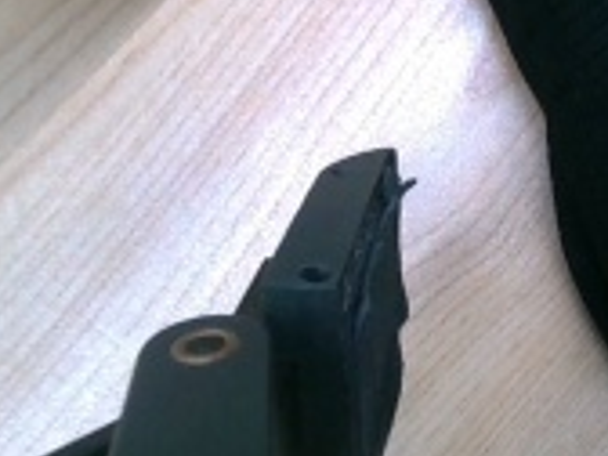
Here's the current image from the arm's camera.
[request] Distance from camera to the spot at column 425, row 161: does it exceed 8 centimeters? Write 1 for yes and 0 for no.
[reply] 1
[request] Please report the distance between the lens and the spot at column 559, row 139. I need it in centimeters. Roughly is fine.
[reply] 15 centimeters
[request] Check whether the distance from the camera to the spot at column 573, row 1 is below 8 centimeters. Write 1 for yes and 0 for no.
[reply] 0
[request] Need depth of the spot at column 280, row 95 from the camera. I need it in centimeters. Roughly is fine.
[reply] 16 centimeters
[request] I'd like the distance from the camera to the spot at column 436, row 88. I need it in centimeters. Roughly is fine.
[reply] 15 centimeters
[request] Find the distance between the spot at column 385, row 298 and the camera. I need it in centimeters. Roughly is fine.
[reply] 9 centimeters
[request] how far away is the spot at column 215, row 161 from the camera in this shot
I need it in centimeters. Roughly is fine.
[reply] 16 centimeters
